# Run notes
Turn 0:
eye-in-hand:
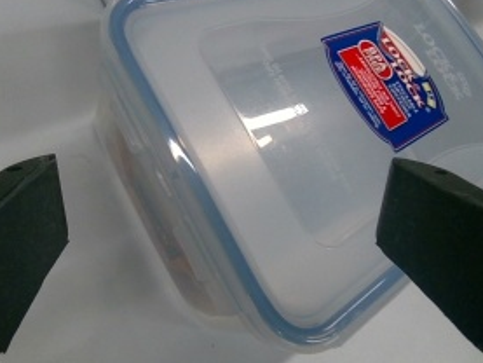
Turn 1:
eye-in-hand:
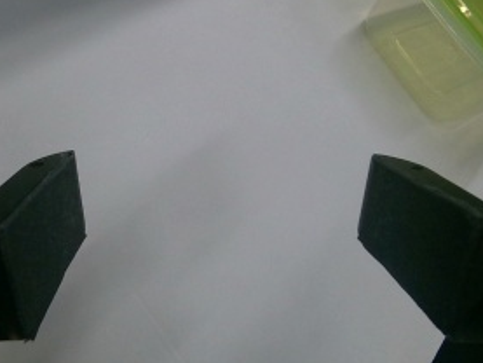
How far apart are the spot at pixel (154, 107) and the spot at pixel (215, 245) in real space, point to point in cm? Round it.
Just about 7 cm.

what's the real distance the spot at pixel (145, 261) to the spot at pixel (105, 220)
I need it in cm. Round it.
It comes to 2 cm.

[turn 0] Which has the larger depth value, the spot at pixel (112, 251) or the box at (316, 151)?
My answer is the spot at pixel (112, 251).

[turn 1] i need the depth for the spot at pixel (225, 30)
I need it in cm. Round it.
I'd say 20 cm.

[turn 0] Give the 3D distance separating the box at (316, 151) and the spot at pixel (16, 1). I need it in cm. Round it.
About 16 cm apart.

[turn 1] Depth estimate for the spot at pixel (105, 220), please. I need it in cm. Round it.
About 14 cm from the camera.

